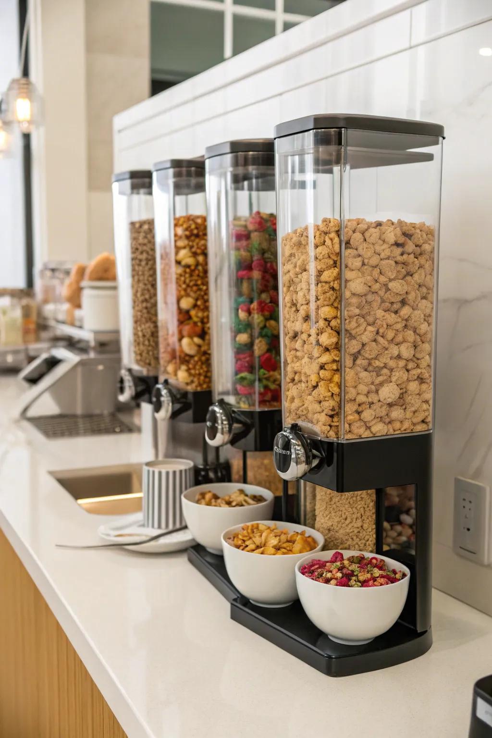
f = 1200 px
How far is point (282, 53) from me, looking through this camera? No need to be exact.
164 cm
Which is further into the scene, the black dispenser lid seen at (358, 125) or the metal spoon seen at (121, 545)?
The metal spoon
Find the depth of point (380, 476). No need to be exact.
118 cm
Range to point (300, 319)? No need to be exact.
120 cm
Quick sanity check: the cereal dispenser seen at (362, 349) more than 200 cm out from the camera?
No
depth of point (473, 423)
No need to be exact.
131 cm
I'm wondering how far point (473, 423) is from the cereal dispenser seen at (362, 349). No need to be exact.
21 cm
